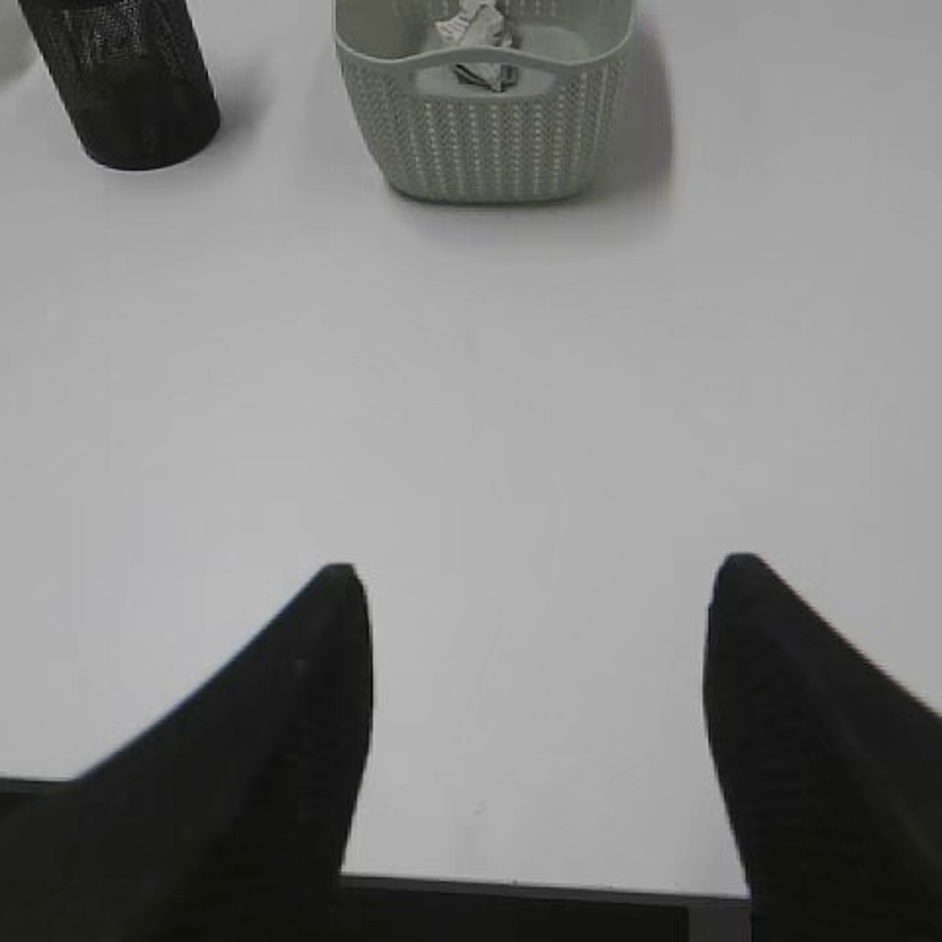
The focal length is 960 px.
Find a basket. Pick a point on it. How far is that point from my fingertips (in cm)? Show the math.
Where the fingertips would meet: pixel (544, 637), depth ≈ 12.1 cm
Basket: pixel (452, 142), depth ≈ 47.1 cm
Forward = object depth - fingertip depth = 47.1 - 12.1 = 35.0 cm
Right of the fingertips ≈ -4.8 cm
Down from the fingertips ≈ -16.8 cm
Straight-line distance = sqrt(forward^2 + right^2 + down^2) = sqrt(35.0^2 + (-4.8)^2 + (-16.8)^2) = 39.1 cm
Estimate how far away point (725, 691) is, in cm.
11.2
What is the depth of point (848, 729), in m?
0.081
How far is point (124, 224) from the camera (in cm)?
50.3
